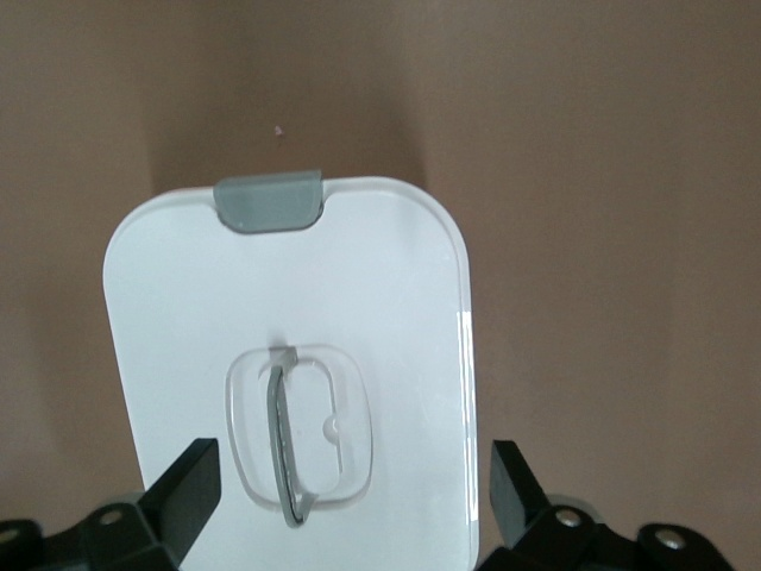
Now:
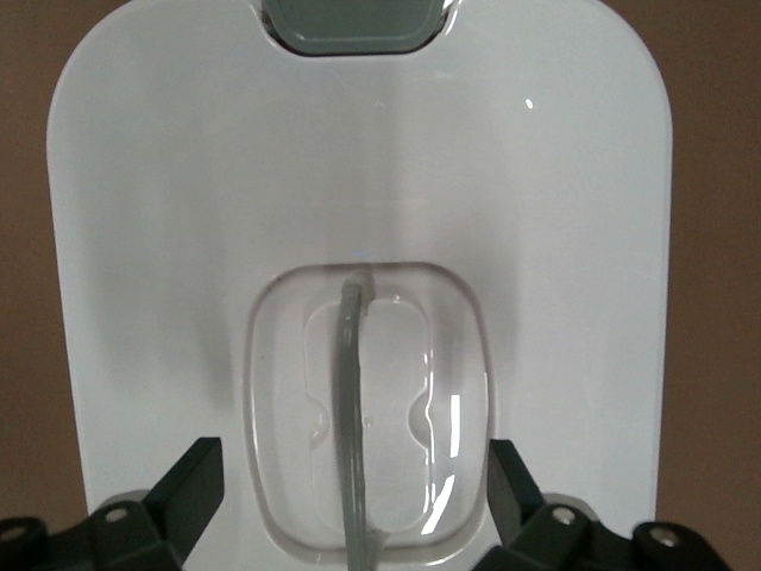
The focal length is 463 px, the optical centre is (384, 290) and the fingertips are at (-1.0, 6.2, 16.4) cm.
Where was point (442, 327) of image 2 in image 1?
[340, 378]
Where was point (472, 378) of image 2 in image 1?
[359, 407]
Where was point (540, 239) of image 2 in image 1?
[389, 329]
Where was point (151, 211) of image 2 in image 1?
[165, 320]
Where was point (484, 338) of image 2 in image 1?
[363, 385]
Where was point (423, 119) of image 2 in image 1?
[315, 265]
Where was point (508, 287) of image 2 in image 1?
[374, 356]
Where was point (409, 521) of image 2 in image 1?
[329, 487]
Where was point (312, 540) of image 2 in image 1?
[272, 499]
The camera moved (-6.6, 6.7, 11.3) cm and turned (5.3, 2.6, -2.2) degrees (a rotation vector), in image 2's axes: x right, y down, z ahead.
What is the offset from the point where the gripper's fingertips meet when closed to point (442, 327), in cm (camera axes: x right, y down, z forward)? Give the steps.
Match in image 1: (340, 378)
Lens distortion: small
Corrected for the turn = (340, 378) rotated by (-5.3, -2.6, 2.2) degrees = (313, 422)
Shift in x = 313 − 442 = -129 px
Pixels from centre = 313 − 384 = -71 px
Depth = (focal length × move right − pixels from centre × move ahead) ÷ shift = (463 × (-6.6) − (-71) × 11.3) ÷ (-129) = (-3055.8 − (-802.3)) ÷ (-129) = -2253.5 ÷ (-129) = 17.5 cm
Right of the camera = (x − centre x) × depth ÷ focal length = (442 − 384) × 17.5 ÷ 463 = 2.2 cm
Down from the camera = (y − centre y) × depth ÷ focal length = (327 − 290) × 17.5 ÷ 463 = 1.4 cm
From the fingertips = (right, down, depth) − fingertips = (2.2, 1.4, 17.5) − (-1.0, 6.2, 16.4) = (3.2, -4.8, 1.1) cm
Between the fingers? no
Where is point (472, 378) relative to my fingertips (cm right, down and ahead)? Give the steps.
Match in image 1: (359, 407)
Lens distortion: small
Corrected for the turn = (359, 407) rotated by (-5.3, -2.6, 2.2) degrees = (331, 453)
Shift in x = 331 − 472 = -141 px
Pixels from centre = 331 − 384 = -53 px
Depth = (focal length × move right − pixels from centre × move ahead) ÷ shift = (463 × (-6.6) − (-53) × 11.3) ÷ (-141) = (-3055.8 − (-598.9)) ÷ (-141) = -2456.9 ÷ (-141) = 17.4 cm
Right of the camera = (x − centre x) × depth ÷ focal length = (472 − 384) × 17.4 ÷ 463 = 3.3 cm
Down from the camera = (y − centre y) × depth ÷ focal length = (378 − 290) × 17.4 ÷ 463 = 3.3 cm
From the fingertips = (right, down, depth) − fingertips = (3.3, 3.3, 17.4) − (-1.0, 6.2, 16.4) = (4.3, -2.9, 1.0) cm
Between the fingers? no
